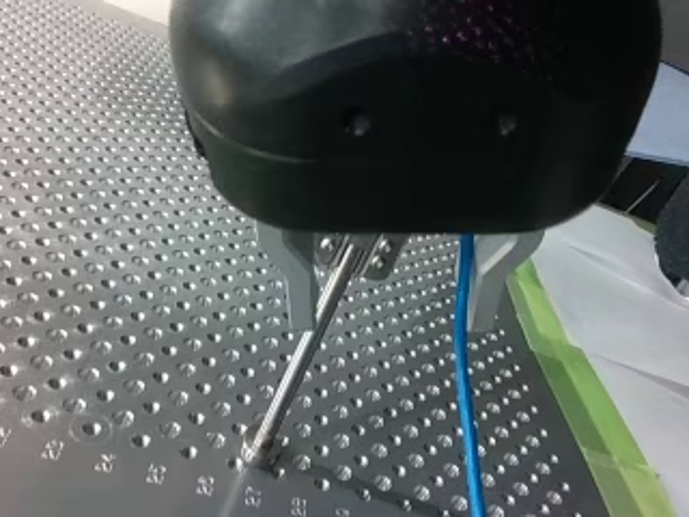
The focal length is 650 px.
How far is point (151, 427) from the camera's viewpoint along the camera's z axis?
0.277 metres

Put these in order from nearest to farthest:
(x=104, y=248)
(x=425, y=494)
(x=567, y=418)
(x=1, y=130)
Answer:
1. (x=425, y=494)
2. (x=104, y=248)
3. (x=567, y=418)
4. (x=1, y=130)

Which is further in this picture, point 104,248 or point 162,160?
point 162,160

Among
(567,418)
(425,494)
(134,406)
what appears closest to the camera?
(134,406)

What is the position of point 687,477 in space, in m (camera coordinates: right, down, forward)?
(0.215, 0.137, 0.408)

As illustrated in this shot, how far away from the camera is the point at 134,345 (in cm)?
31.4

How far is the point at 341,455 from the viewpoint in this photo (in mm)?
305

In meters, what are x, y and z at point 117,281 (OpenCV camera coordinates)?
(-0.122, 0.012, 0.351)

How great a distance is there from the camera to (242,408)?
0.306 metres

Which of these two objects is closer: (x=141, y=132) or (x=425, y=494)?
(x=425, y=494)

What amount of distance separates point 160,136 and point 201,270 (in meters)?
0.184

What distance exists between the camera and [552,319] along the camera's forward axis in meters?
0.525

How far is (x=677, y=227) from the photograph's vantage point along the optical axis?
0.851m

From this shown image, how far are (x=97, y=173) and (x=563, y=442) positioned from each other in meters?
0.343

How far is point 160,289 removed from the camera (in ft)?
1.189

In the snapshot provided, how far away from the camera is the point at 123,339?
1.045 feet

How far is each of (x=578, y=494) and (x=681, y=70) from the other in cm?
115.0

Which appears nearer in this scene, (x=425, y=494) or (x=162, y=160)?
(x=425, y=494)

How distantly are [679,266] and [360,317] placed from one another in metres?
0.597

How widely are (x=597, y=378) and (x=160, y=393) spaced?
32.0 cm

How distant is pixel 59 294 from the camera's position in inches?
12.91

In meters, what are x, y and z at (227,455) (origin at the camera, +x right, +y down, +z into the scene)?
(-0.050, 0.085, 0.279)

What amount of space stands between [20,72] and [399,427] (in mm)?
419
